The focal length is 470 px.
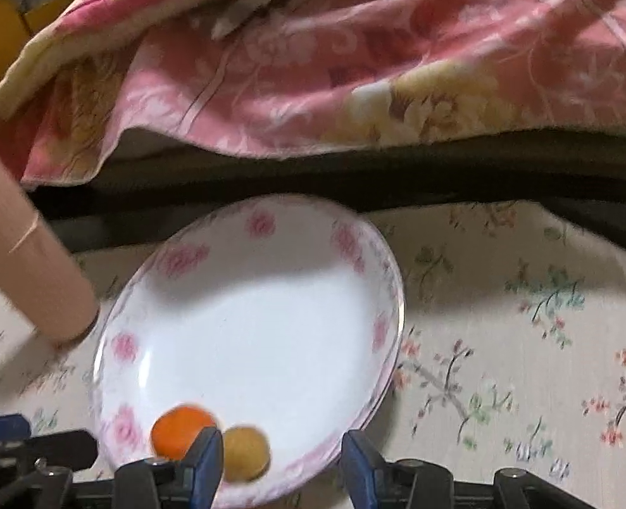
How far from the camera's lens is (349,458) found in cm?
11.3

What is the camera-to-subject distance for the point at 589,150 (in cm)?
22.7

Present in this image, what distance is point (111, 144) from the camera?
10.39 inches

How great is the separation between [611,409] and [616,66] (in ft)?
0.542

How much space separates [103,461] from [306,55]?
0.258 metres

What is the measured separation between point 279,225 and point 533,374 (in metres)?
0.168

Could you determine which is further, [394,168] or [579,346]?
[394,168]

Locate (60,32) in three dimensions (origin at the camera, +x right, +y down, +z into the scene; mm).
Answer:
(-163, -157, 259)

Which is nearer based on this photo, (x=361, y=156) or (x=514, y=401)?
(x=514, y=401)

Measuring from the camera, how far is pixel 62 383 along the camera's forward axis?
0.298 m

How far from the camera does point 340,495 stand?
194 millimetres

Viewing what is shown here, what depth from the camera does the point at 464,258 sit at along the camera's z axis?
0.263 m

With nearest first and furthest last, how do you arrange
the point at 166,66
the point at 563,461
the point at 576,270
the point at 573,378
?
the point at 563,461
the point at 573,378
the point at 576,270
the point at 166,66

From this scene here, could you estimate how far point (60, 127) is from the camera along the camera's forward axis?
1.000ft

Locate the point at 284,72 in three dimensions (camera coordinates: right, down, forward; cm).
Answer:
(-1.4, -10.2, 24.8)

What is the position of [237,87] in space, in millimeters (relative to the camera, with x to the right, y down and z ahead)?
(-42, -99, 260)

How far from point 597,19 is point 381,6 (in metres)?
0.111

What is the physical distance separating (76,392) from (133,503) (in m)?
0.261

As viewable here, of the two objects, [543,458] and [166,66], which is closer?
[543,458]

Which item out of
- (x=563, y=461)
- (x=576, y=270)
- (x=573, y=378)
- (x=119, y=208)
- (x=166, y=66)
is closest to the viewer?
(x=563, y=461)

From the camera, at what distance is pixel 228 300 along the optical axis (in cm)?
28.5

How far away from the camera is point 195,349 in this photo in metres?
0.271

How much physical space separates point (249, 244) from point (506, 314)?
15.9cm
